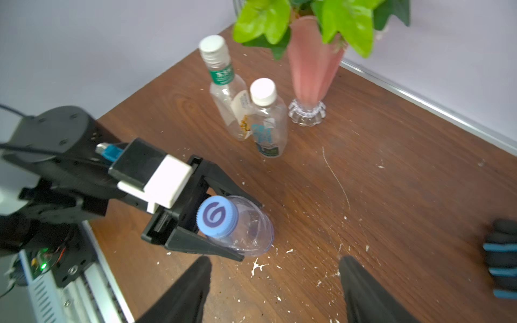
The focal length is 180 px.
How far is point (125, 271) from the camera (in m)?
0.341
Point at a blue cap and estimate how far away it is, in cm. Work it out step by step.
Position in the image: (218, 213)
Edge pixels: (198, 211), (237, 222)
Apparent span = sqrt((237 - 198)^2 + (222 - 211)^2) = 41 px
Physical span ≈ 3.7 cm
Depth = focal length * physical span / apparent span = 180 * 3.7 / 41 = 16.2 cm
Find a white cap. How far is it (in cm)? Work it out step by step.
Position in the image: (262, 89)
Edge pixels: (260, 78), (265, 106)
Apparent span = sqrt((265 - 260)^2 + (106 - 78)^2) = 28 px
Physical span ≈ 4.4 cm
Depth = focal length * physical span / apparent span = 180 * 4.4 / 28 = 28.3 cm
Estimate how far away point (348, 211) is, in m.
0.363
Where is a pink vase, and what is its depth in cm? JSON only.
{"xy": [315, 57], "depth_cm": 27.8}
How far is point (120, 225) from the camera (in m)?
0.379
